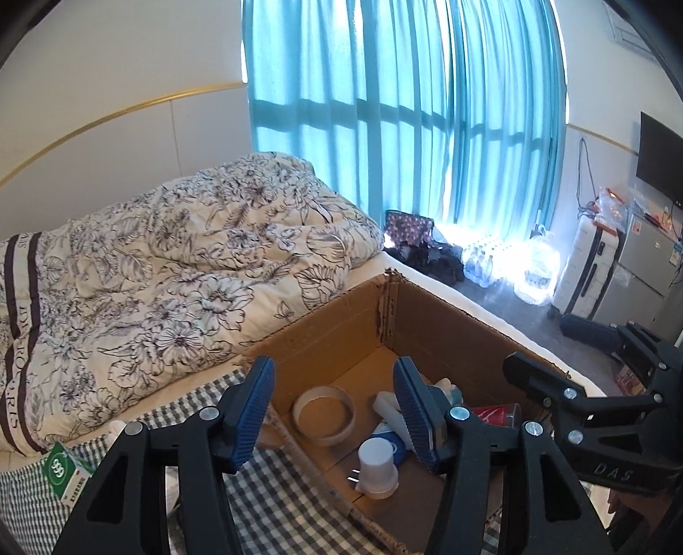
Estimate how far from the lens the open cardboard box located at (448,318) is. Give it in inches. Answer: The camera is 12.0 in from the open cardboard box located at (448,318).
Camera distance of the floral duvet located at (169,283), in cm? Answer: About 48.8 cm.
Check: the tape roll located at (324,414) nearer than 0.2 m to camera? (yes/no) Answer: no
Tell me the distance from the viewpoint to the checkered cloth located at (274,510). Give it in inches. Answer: About 8.8 in from the camera.
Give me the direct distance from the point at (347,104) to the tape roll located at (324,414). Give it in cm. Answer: Approximately 147.0 cm.
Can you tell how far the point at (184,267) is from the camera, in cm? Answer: Around 52.7 cm.
